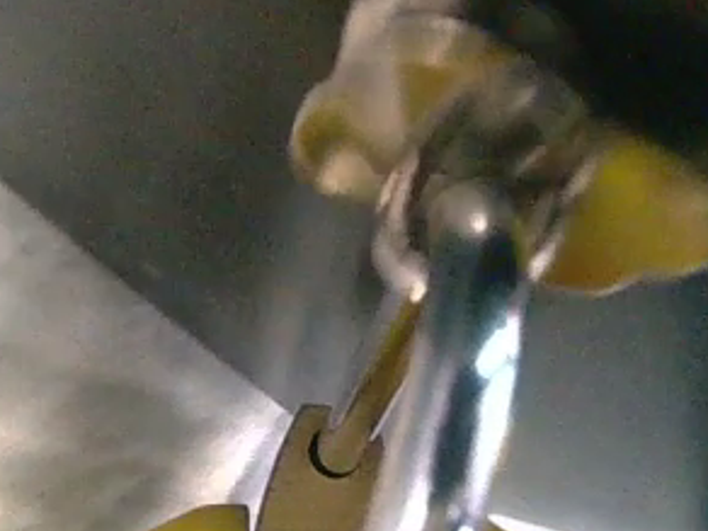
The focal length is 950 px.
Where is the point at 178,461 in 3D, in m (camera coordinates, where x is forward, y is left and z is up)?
(0.121, 0.022, -0.025)

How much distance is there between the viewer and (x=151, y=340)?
11.3cm

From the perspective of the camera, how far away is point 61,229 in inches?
3.83

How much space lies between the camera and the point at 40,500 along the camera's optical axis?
101 millimetres

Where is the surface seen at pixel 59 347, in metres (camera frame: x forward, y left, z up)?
(0.101, 0.032, -0.009)

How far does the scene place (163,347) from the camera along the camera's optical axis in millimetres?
115

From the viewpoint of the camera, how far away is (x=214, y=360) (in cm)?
12.4

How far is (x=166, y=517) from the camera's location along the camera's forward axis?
4.71 inches

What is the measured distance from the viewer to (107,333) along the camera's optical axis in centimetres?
10.7

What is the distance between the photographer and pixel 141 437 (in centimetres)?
11.4

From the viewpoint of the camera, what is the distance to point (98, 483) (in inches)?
4.27

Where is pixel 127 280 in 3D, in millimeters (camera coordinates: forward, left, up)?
(105, 25, -2)
